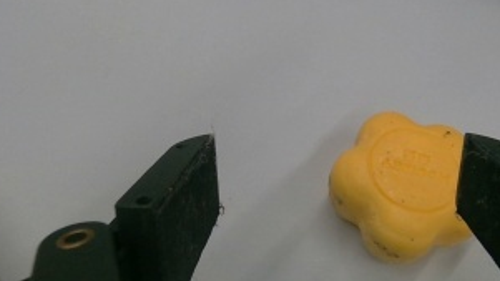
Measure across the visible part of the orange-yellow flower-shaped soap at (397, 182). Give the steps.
Physical size: about 6.5 cm
Edges: (391, 111), (404, 262)
Size in the image = sqrt((404 - 391)^2 + (262 - 111)^2) = 152 px
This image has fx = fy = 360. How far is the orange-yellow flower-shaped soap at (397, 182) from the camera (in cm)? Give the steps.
Depth = focal length * physical size / size in the image = 360 * 6.5 / 152 = 15.4 cm
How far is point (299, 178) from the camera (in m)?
0.180
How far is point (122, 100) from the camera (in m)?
0.204
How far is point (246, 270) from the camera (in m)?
0.157
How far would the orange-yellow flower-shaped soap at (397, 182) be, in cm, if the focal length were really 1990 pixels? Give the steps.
Depth = focal length * physical size / size in the image = 1990 * 6.5 / 152 = 85.1 cm
